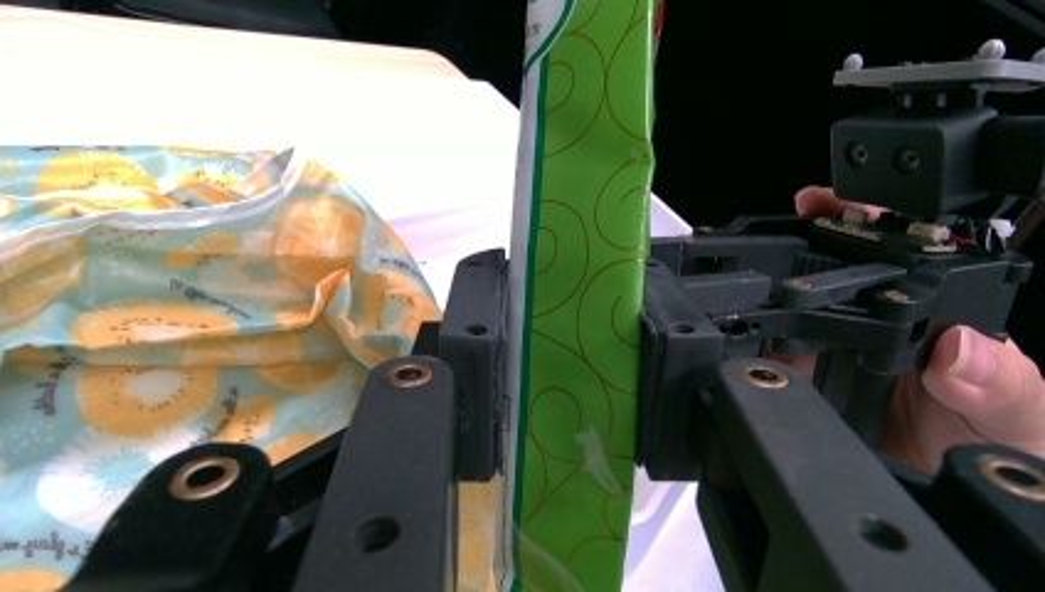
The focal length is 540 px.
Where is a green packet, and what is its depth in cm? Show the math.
Pixel: (585, 149)
Edges: (511, 290), (638, 298)
Size in the image = √((638 - 511)² + (298 - 290)²) = 127 px
Physical size ≈ 2.1 cm
Distance = focal length · physical size / size in the image = 540 · 2.1 / 127 = 8.9 cm
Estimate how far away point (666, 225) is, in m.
0.496
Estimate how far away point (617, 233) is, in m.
0.085
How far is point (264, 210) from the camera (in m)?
0.212
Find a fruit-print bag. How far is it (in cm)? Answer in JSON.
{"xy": [213, 282], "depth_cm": 21.6}
